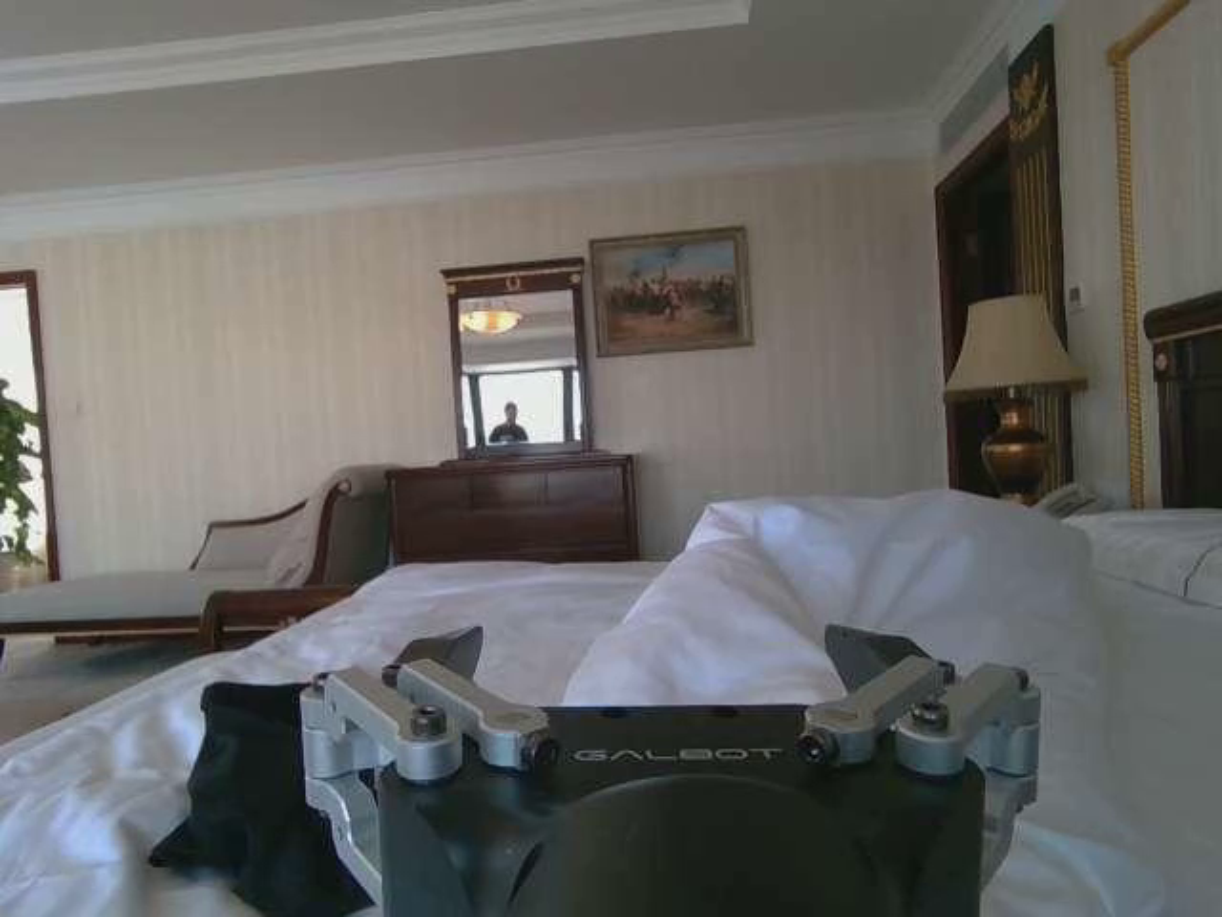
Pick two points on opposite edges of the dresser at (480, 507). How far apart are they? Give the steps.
Real size ~ 113.0 cm
Edge pixels: (392, 509), (635, 506)
Size in the image = sqrt((635 - 392)**2 + (509 - 506)**2) = 243 px
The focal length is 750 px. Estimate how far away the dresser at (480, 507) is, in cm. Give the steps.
Depth = focal length * real size / size in the image = 750 * 113.0 / 243 = 348.8 cm
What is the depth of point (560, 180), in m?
3.875
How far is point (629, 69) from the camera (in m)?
3.149
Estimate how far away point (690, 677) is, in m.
0.412
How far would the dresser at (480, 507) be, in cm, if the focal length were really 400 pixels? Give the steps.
Depth = focal length * real size / size in the image = 400 * 113.0 / 243 = 186.0 cm
